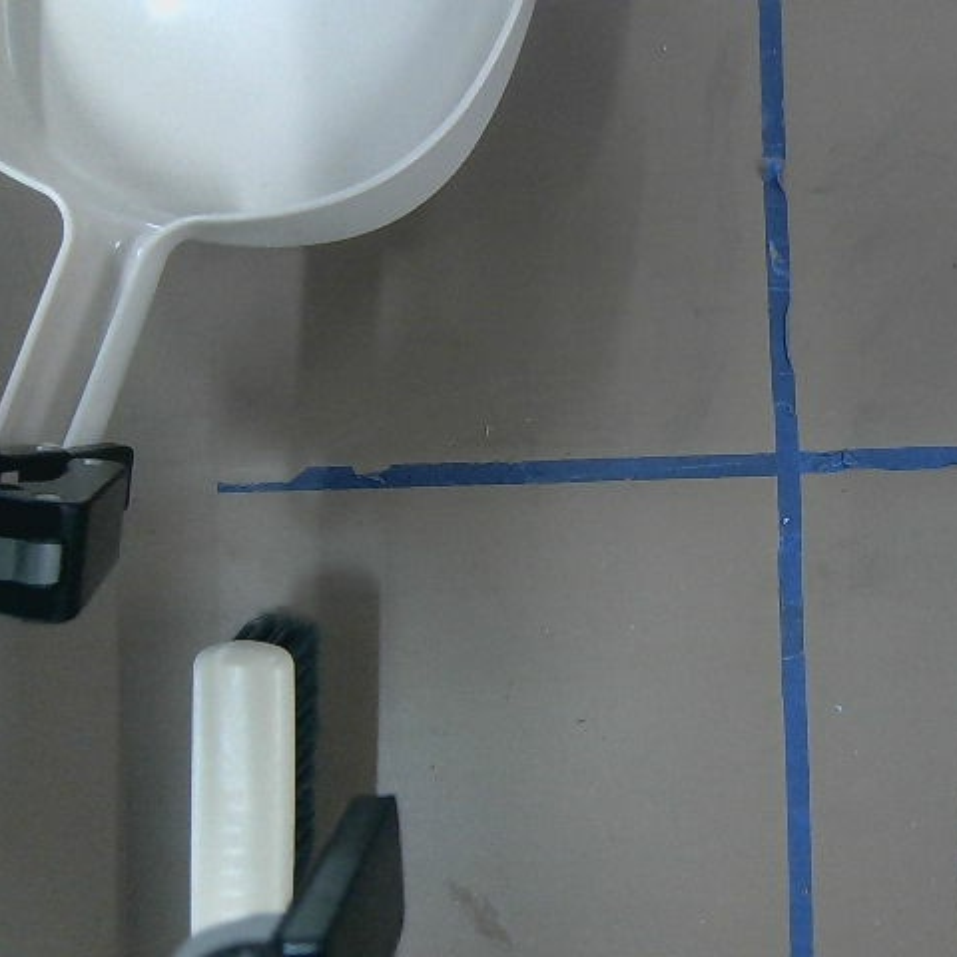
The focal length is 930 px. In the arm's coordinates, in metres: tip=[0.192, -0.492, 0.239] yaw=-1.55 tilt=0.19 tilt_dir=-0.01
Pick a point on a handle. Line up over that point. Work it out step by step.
Handle: at (94, 304)
Spot straight below the gripper: (635, 654)
Error right in the picture ≈ -0.162 m
Error up in the picture ≈ 0.122 m
Picture right, in the arm's axes = (cos(yaw), sin(yaw)) = (cos(-1.55), sin(-1.55)) = (0.021, -1.000)
Picture up, in the arm's axes = (-sin(yaw), cos(yaw)) = (1.000, 0.021)
Move = error right × picture right + error up × picture up = -0.162 × (0.021, -1.000) + 0.122 × (1.000, 0.021) = (0.119, 0.165) m
Goal = tip + move = (0.192, -0.492) + (0.119, 0.165) = (0.311, -0.327) m
Length of the move = √(0.119² + 0.165²) = 0.203 m
Lined up to begin with (within 0.02 m)? 0.203 ≥ 0.02, so no
